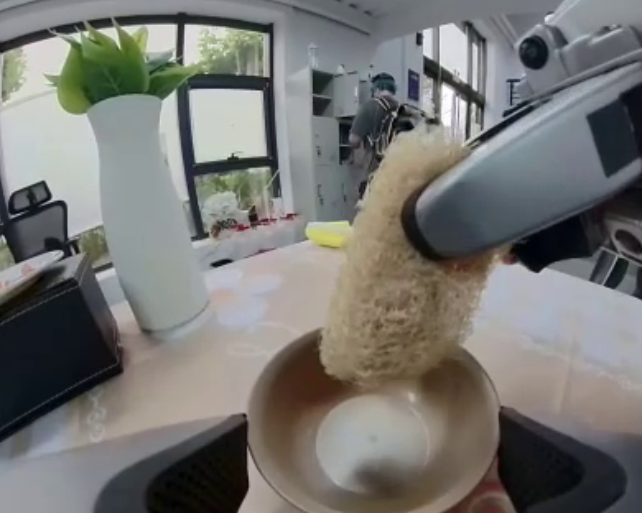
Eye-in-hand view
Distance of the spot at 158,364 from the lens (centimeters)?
19 centimeters
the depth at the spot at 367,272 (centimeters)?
8 centimeters
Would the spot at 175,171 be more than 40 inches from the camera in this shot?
Yes
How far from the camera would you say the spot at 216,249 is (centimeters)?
225 centimeters
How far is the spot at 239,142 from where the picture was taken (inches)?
100 inches
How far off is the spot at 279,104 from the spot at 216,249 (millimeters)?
1638 millimeters
